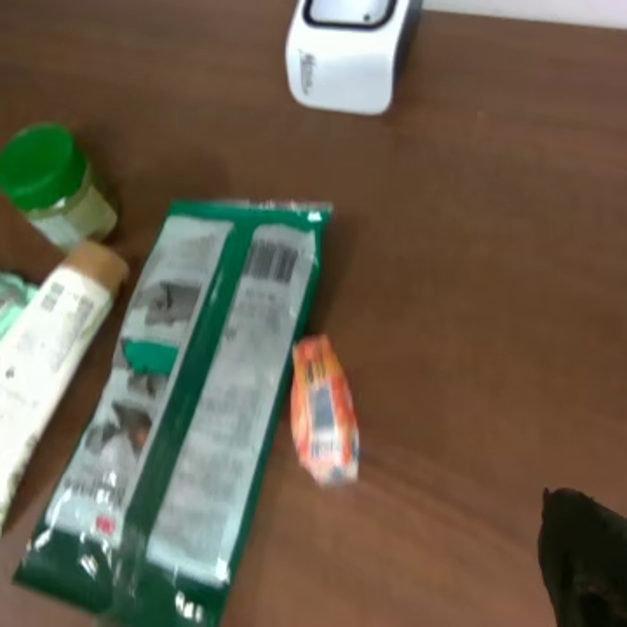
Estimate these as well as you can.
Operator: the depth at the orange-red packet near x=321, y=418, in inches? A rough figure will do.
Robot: 12
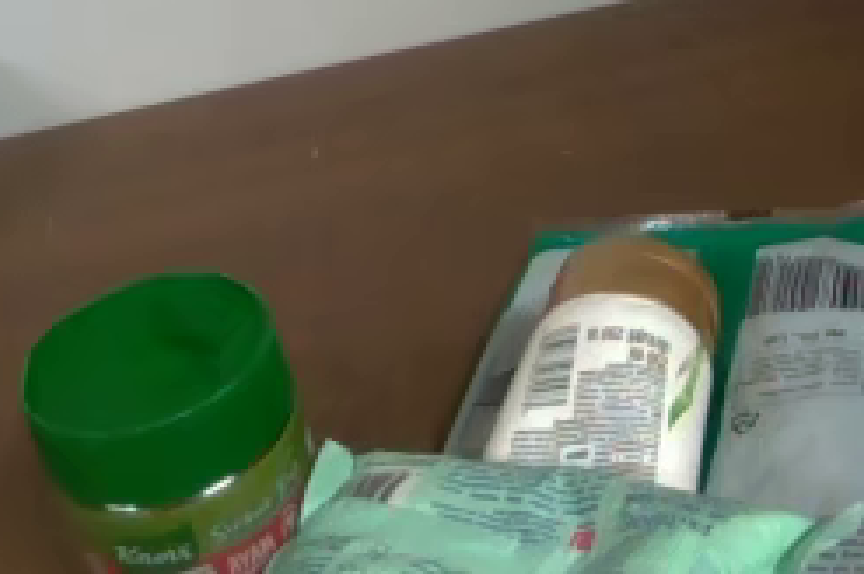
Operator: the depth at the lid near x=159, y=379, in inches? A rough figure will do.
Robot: 11
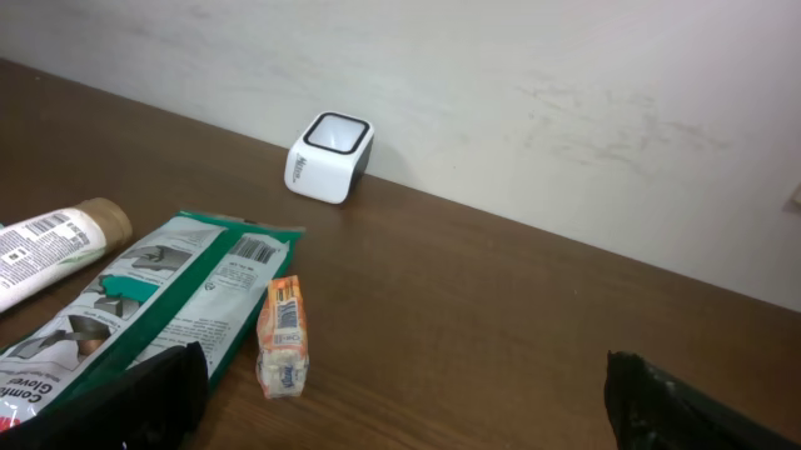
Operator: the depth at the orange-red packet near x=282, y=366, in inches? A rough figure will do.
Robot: 10
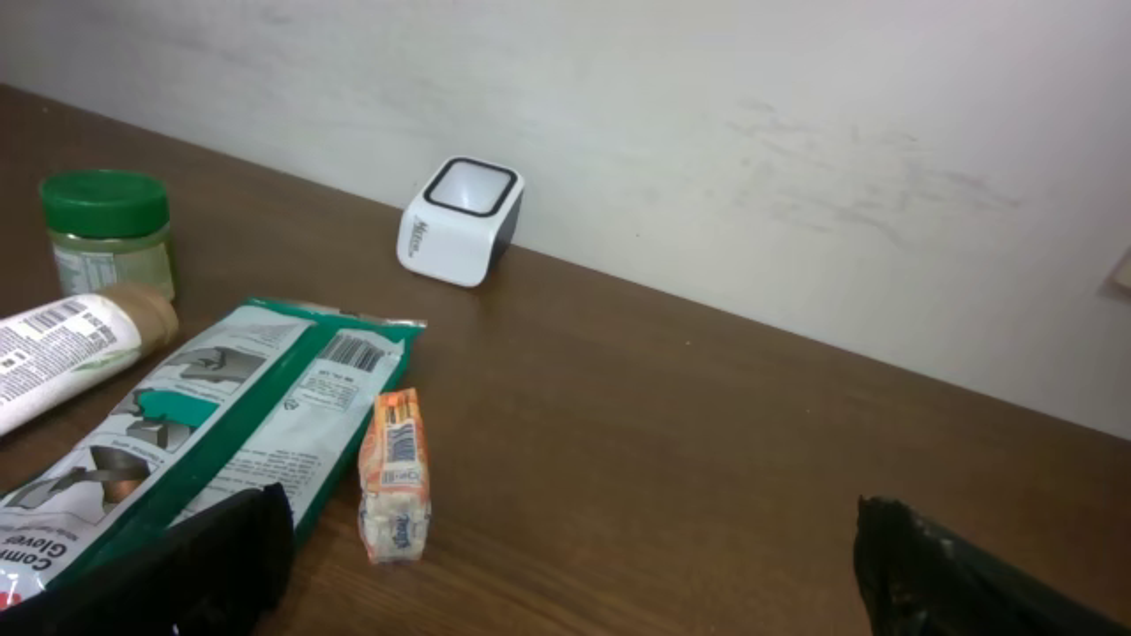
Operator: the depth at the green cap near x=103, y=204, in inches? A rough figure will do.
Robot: 14
